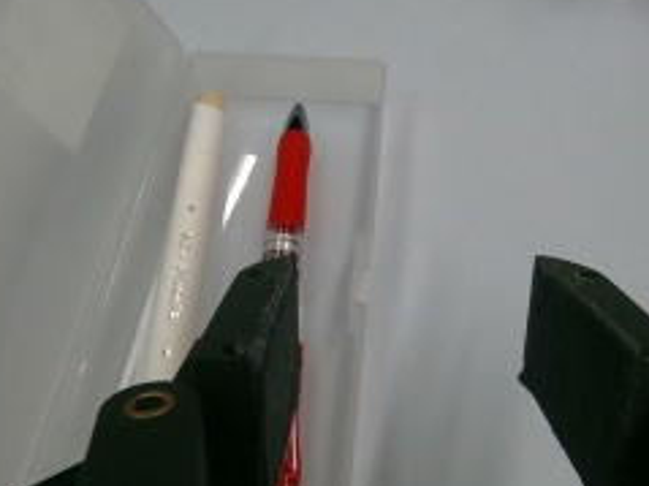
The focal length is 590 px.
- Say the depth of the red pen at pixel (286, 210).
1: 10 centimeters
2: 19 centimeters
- 2
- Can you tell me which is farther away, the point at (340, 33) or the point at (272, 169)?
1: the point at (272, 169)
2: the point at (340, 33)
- 2
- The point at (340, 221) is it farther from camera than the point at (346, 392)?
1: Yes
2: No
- 1
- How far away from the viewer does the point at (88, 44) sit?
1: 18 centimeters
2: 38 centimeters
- 1
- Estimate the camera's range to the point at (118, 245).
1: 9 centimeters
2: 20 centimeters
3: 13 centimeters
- 2
